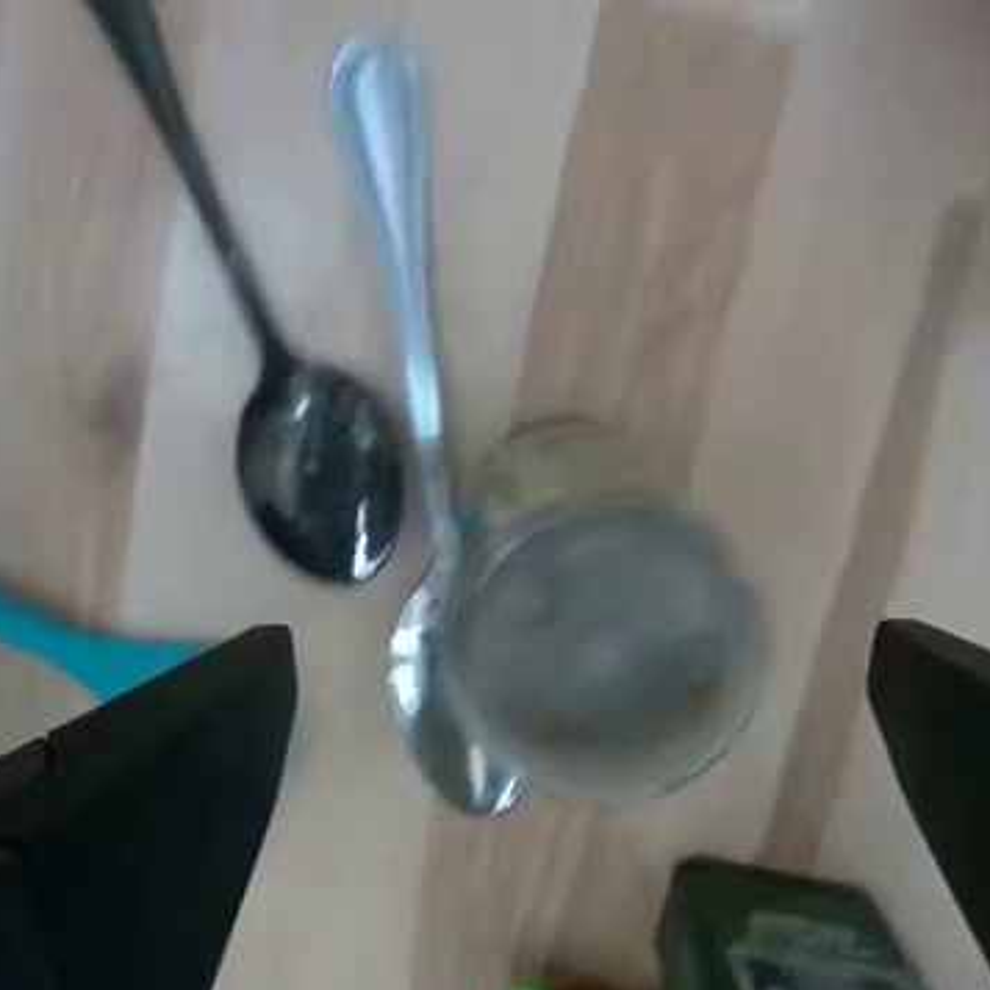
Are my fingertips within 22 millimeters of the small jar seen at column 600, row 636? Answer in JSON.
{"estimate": true}
